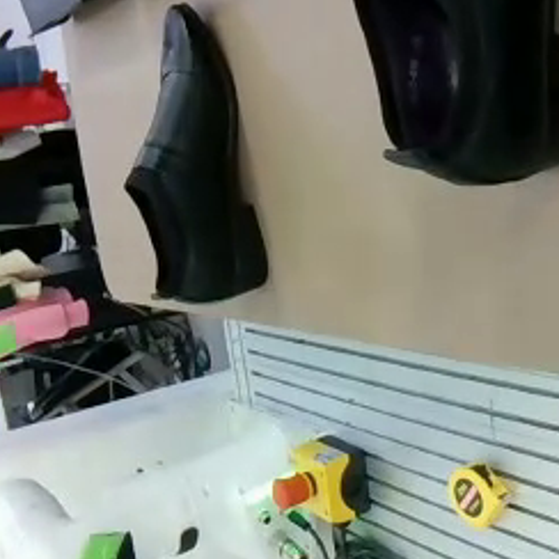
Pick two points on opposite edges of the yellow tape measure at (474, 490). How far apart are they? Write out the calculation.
Physical size ≈ 5.7 cm
Edge pixels: (455, 471), (498, 514)
Size in the image = √((498 − 455)² + (514 − 471)²) = 61 px
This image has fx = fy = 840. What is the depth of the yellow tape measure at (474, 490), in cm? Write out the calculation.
Distance from the camera = focal length × physical size ÷ size in the image = 840 × 5.7 ÷ 61 = 78.5 cm
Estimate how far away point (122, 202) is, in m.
1.003
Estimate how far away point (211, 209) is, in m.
0.703
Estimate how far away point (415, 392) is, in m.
0.843
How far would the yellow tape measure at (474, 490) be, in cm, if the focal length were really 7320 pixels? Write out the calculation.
Distance from the camera = focal length × physical size ÷ size in the image = 7320 × 5.7 ÷ 61 = 684.0 cm
